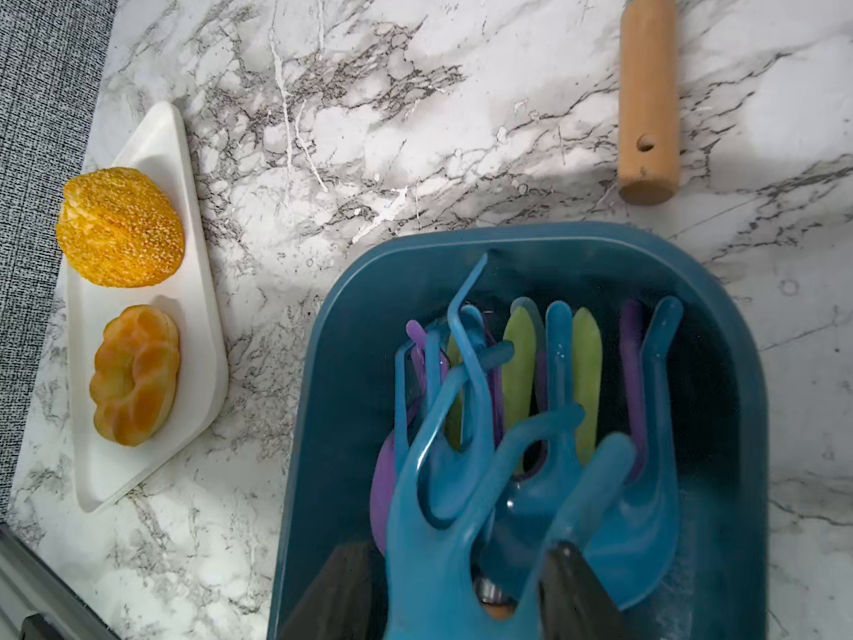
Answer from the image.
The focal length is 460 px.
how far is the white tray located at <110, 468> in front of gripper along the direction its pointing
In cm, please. 24.1 centimetres
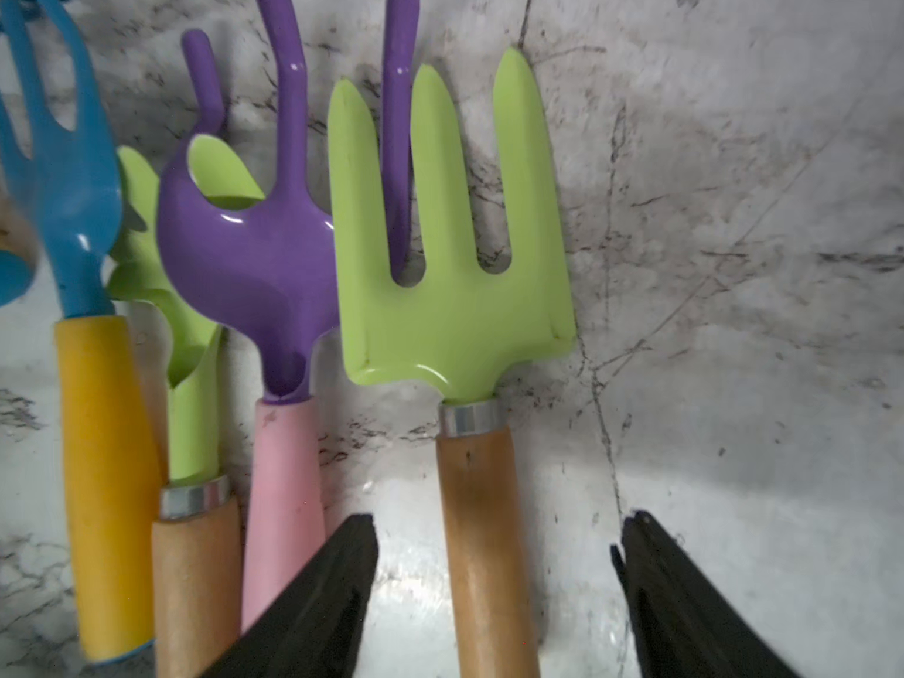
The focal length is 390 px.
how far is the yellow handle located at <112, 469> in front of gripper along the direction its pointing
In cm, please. 2.9 centimetres
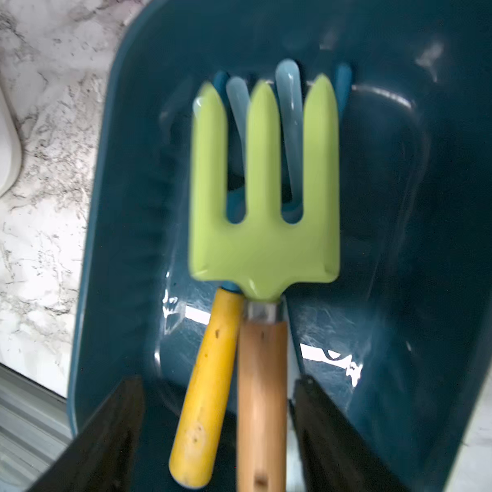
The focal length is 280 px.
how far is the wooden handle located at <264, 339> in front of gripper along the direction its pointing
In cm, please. 3.3 centimetres
